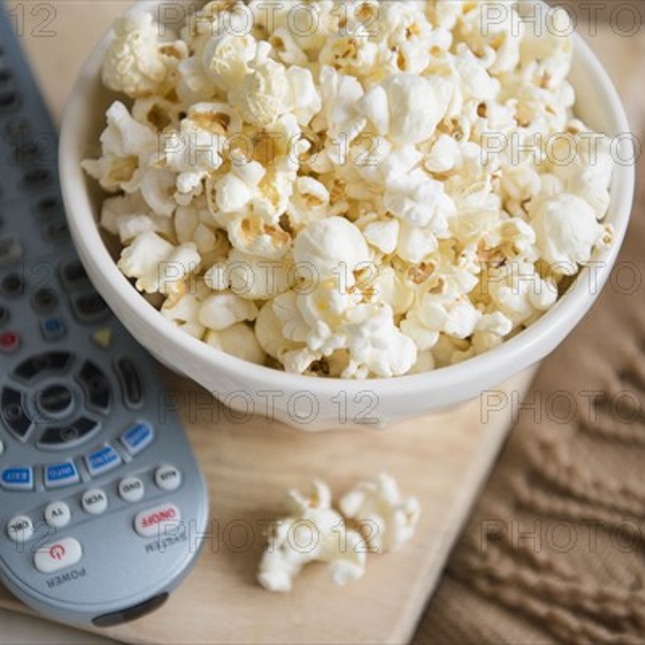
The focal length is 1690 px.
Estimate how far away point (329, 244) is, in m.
0.344
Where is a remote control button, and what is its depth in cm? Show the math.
Pixel: (44, 365)
Opposite edges: (13, 374), (73, 357)
Span in pixels = sqrt((73 - 13)**2 + (374 - 357)**2) = 62 px
Real span ~ 1.5 cm
Distance from the camera = focal length * real span / span in pixels = 1690 * 1.5 / 62 = 40.9 cm
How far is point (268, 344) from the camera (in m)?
0.362
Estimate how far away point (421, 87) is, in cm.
34.8
